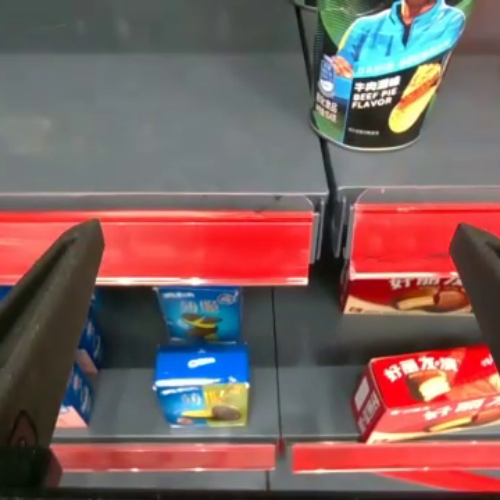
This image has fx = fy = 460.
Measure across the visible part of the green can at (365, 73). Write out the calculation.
Actual size ~ 6.2 cm
Edges: (315, 72), (442, 76)
Apparent size = sqrt((442 - 315)**2 + (76 - 72)**2) = 127 px
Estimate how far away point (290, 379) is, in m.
0.604
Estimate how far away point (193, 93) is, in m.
0.287
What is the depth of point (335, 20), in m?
0.205
